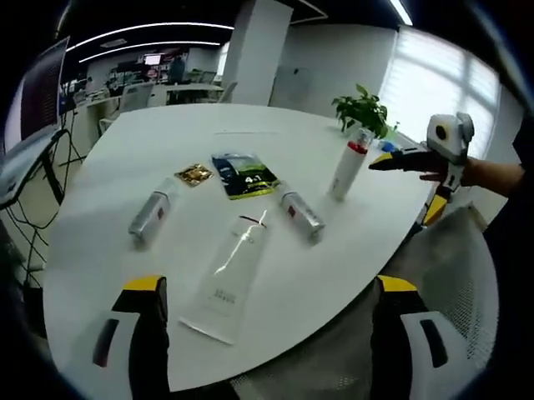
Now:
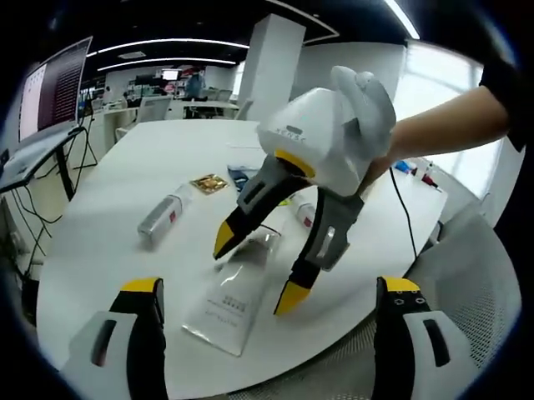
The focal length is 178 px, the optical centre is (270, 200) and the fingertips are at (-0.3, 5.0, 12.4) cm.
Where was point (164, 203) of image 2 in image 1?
[152, 201]
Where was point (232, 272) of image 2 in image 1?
[221, 266]
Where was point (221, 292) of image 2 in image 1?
[212, 286]
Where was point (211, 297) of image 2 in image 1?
[204, 290]
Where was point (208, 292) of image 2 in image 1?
[200, 286]
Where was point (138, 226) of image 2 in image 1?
[129, 226]
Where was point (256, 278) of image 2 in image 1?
[244, 271]
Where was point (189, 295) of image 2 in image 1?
[184, 289]
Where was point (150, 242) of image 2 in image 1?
[141, 241]
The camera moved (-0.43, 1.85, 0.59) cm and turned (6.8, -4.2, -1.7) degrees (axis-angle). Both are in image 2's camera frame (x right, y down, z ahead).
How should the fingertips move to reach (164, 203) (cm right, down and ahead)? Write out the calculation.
Same point in image 1: (152, 201)
Lens distortion: too large to triangulate
Estimated depth ≈ 22.7 cm
Right of the camera ≈ -15.6 cm
Down from the camera ≈ 0.5 cm
From the fingertips = (right, down, depth) - fingertips = (-15.6, 0.5, 22.7) - (-0.3, 5.0, 12.4) = (-15.3, -4.5, 10.3) cm
Between the fingers? no
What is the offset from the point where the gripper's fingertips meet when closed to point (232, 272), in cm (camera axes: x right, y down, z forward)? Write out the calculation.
Same point in image 1: (221, 266)
Lens distortion: small
With the camera's turn undone = (221, 266) rotated by (-6.8, 4.2, 1.7) degrees = (230, 288)
Parallax in y = 288 - 272 = 16 px
Pixels from centre = 288 - 200 = 88 px
Depth = (focal length * move down - pixels from centre * move ahead) / parallax = (178 * 1.85 - 88 * 0.59) / 16 = (329.3 - 51.92) / 16 = 277.38 / 16 = 17.3 cm
Right of the camera ≈ -4.1 cm
Down from the camera ≈ 7.6 cm
From the fingertips = (right, down, depth) - fingertips = (-4.1, 7.6, 17.3) - (-0.3, 5.0, 12.4) = (-3.8, 2.6, 4.9) cm
Between the fingers? no
